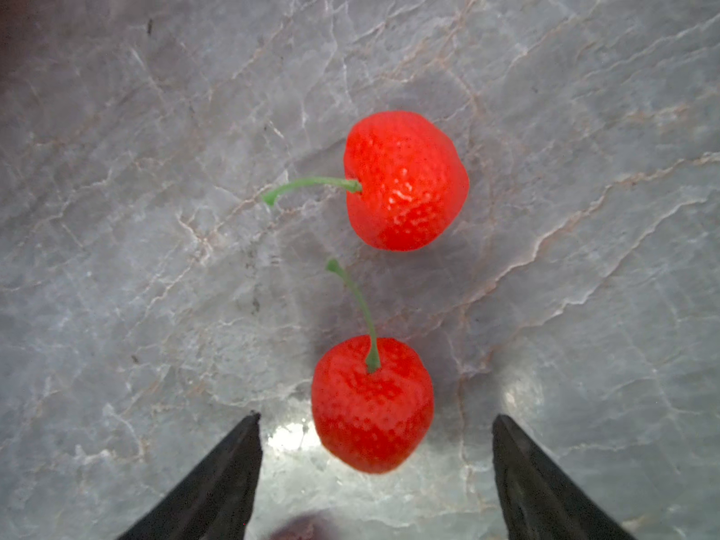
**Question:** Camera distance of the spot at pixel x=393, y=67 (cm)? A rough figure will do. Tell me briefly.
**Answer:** The depth of the spot at pixel x=393, y=67 is 11 cm.

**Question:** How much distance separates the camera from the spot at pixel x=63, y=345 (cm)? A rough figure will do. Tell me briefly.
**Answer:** The spot at pixel x=63, y=345 sits 14 cm from the camera.

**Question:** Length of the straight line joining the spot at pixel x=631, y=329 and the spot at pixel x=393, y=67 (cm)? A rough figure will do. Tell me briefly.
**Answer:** From the spot at pixel x=631, y=329 to the spot at pixel x=393, y=67 it is 12 cm.

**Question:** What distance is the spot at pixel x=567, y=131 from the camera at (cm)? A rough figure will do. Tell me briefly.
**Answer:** The camera is separated from the spot at pixel x=567, y=131 by 10 cm.

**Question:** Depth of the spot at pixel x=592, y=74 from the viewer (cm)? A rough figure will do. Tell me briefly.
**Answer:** The spot at pixel x=592, y=74 sits 10 cm from the camera.

